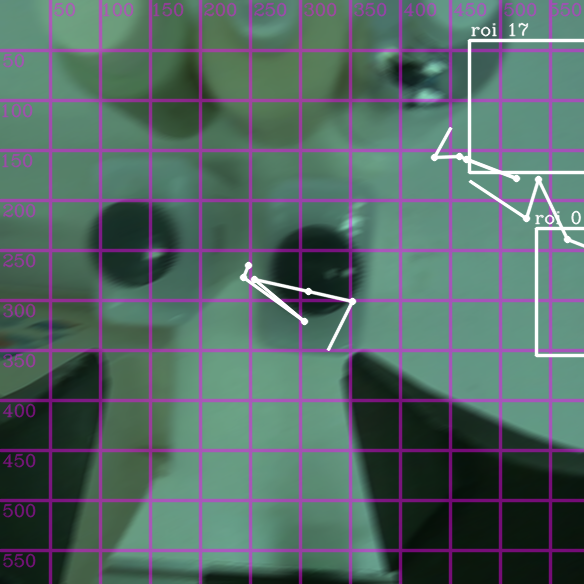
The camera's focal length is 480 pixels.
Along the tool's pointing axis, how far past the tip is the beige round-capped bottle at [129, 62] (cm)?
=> 14.8 cm.
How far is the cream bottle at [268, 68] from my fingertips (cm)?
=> 14.9 cm.
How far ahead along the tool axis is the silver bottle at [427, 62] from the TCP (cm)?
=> 13.2 cm.
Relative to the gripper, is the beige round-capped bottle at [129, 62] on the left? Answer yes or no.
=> Yes.
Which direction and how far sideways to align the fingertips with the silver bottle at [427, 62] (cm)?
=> 8.7 cm right.
